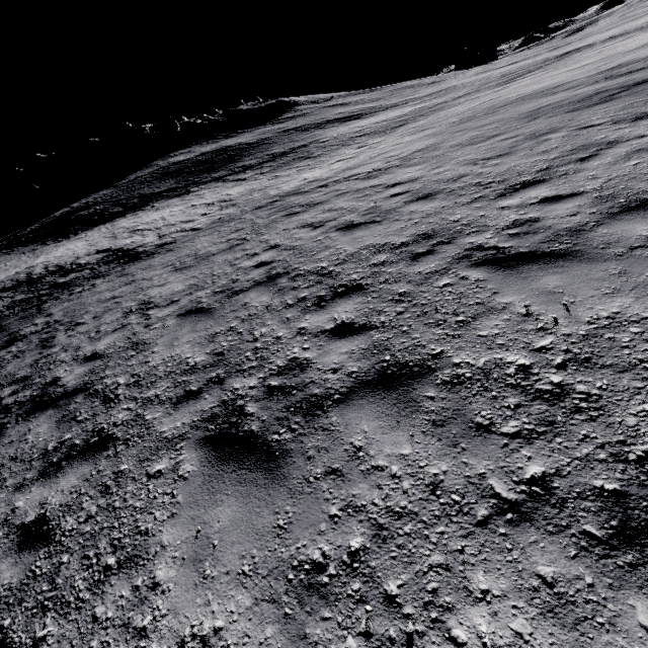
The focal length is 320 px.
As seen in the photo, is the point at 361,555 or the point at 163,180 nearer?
the point at 361,555

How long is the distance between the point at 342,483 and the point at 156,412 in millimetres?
2971

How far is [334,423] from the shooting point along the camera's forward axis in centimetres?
314

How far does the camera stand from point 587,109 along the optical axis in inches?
361

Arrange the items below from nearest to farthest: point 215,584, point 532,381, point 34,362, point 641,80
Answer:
point 215,584, point 532,381, point 34,362, point 641,80

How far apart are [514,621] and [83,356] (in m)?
8.28

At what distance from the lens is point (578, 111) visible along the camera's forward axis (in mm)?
9336

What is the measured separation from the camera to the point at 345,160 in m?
18.2

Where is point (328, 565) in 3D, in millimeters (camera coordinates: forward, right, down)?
(2207, 31, 1645)

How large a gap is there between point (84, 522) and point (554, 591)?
13.3 feet

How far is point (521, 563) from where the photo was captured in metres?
1.86

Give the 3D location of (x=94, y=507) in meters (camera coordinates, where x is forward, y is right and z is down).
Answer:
(3.42, -2.42, 1.94)

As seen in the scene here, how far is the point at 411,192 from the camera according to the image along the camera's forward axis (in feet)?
27.3

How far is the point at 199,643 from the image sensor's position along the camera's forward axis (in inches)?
83.4

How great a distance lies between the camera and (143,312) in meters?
7.99

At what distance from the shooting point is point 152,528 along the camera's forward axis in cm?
295

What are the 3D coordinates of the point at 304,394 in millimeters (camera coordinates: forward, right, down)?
(3623, -221, 787)

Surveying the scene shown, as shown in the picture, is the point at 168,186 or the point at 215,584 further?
the point at 168,186

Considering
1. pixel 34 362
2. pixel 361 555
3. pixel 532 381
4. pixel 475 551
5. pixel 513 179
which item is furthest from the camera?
pixel 34 362

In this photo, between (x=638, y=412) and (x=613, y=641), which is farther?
(x=638, y=412)

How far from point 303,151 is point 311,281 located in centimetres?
2721

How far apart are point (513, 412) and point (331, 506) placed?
163cm

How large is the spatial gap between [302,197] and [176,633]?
1300cm
